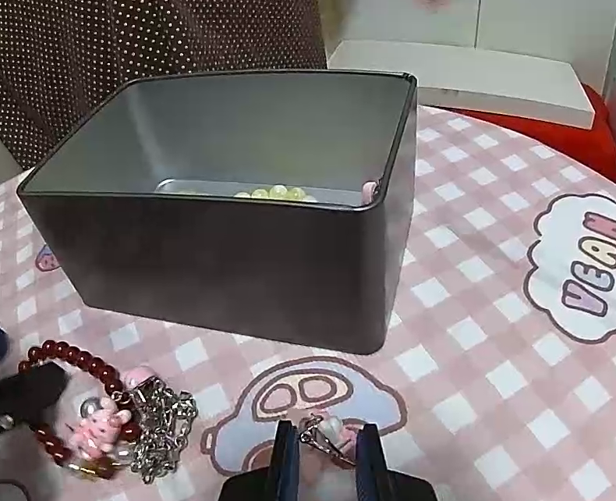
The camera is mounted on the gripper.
In this image, which is closer: the surface at [79, 137] or the surface at [4, 389]?
Closer: the surface at [4, 389]
What's the as-the-crow-flies distance from the small pink charm at [329, 431] to the surface at [428, 82]?
It comes to 100.5 centimetres.
depth of the small pink charm at [329, 431]
About 15.3 centimetres from the camera.
How far away does the surface at [613, 460] sit from the point where this was shot?
It's roughly 12.9 centimetres from the lens.
Is the surface at [463, 385] nearer to the point the photo was taken from than the surface at [428, 82]?
yes
Quick one: depth of the surface at [565, 303]?
The depth is 17.9 centimetres.
I want to know how far the surface at [565, 303] is from the surface at [4, 389].
22.4 centimetres or so.
Quick one: depth of the surface at [331, 42]?
The surface at [331, 42] sits about 120.9 centimetres away.
